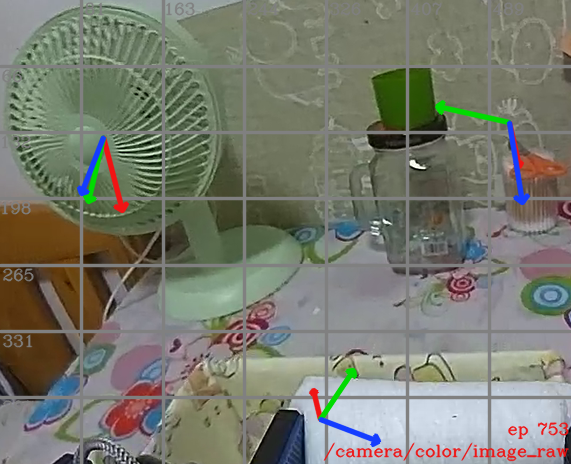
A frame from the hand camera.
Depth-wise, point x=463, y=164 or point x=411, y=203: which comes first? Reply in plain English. Between point x=411, y=203 and point x=463, y=164, the nearer to the camera turns out to be point x=411, y=203.
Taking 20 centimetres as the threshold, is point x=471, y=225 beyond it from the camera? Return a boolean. True
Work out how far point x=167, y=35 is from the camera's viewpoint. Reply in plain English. The camera's distance to point x=167, y=35 comes out to 39.5 centimetres.
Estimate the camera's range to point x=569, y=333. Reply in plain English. Point x=569, y=333 has a depth from the camera of 35.3 centimetres.
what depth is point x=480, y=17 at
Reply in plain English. From the look of it, point x=480, y=17 is 49.6 centimetres from the camera.
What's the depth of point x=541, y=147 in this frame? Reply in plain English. Looking through the camera, point x=541, y=147 is about 53.3 centimetres away.
